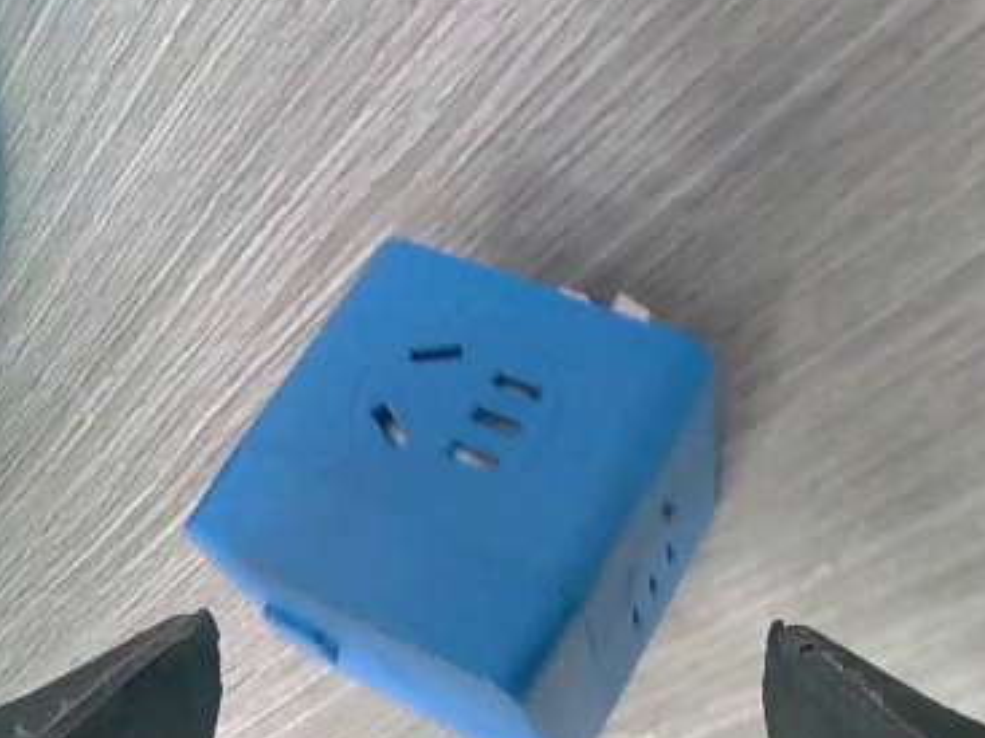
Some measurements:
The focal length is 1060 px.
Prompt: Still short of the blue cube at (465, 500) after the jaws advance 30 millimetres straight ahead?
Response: no

